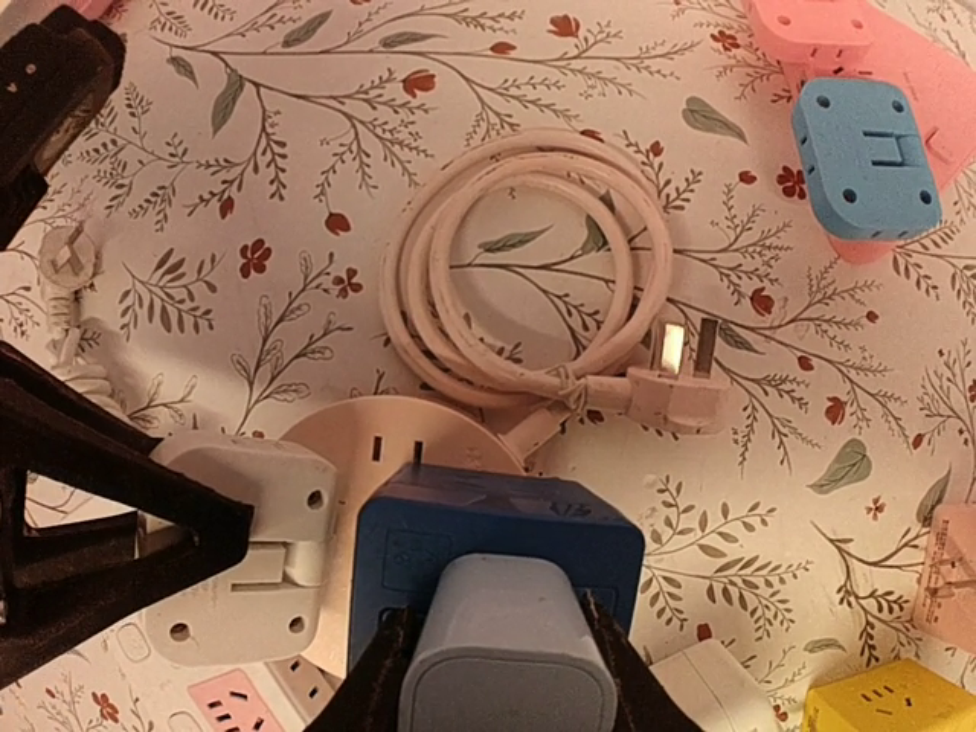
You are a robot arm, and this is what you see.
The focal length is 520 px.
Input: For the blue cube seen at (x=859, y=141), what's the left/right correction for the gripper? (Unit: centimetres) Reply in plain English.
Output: Taken left-right from the claw, the blue cube seen at (x=859, y=141) is located 13.7 centimetres to the right.
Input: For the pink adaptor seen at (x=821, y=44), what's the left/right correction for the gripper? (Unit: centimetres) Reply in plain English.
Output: Taken left-right from the claw, the pink adaptor seen at (x=821, y=44) is located 13.5 centimetres to the right.
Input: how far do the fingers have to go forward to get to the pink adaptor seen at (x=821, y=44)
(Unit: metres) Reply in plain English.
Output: Moving straight along its axis, the tool tip reaches the level of the pink adaptor seen at (x=821, y=44) after 0.134 metres.
